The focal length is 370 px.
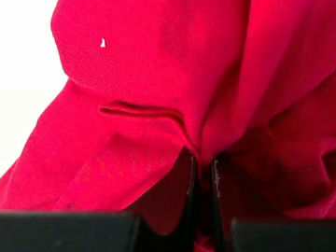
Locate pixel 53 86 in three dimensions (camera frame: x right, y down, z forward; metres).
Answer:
(-0.057, -0.020, 0.187)

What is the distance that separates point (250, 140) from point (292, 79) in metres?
0.025

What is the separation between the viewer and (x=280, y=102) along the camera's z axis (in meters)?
0.118

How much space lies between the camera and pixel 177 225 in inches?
2.76

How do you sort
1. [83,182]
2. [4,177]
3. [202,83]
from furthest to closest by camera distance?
[4,177], [83,182], [202,83]

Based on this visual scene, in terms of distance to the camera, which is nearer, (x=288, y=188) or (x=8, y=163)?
(x=288, y=188)

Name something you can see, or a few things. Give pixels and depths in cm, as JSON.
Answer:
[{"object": "red t-shirt", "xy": [236, 2], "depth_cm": 10.3}]

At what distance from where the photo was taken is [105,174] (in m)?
0.144

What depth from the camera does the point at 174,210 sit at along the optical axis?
8.1 centimetres

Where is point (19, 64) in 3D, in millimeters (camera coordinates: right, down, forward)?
(-74, -31, 190)

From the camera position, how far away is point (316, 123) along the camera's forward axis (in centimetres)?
12.4

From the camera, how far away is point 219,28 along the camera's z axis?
104mm

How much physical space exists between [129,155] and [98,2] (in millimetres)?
58

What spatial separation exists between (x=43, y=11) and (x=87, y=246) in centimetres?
16.0

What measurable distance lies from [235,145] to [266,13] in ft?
0.153

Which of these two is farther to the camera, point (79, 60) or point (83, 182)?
point (83, 182)

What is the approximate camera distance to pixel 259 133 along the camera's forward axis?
0.407 feet

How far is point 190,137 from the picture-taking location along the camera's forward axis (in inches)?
4.69
